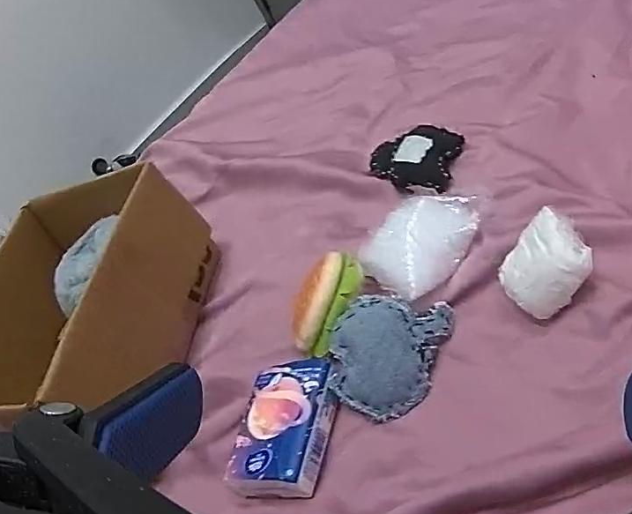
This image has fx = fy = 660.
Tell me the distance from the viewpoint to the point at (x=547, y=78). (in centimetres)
44.4 centimetres.
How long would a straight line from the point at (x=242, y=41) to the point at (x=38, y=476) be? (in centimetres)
185.5 centimetres.
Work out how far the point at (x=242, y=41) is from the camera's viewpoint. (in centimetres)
181.3 centimetres.
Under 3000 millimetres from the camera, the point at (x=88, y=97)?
Yes.
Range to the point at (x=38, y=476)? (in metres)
0.081 metres.
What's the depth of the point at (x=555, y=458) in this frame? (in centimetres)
25.0 centimetres.
